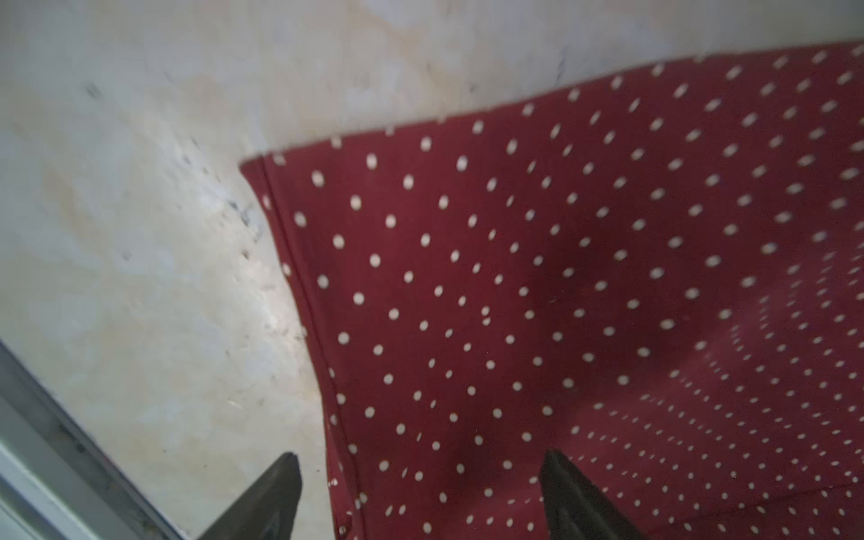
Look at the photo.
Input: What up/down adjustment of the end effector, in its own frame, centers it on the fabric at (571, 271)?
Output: Up by 3.7 centimeters.
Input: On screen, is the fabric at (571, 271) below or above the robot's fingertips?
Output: Above.
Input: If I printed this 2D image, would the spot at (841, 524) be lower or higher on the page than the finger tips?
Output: Lower.
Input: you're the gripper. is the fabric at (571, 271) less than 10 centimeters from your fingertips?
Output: Yep.
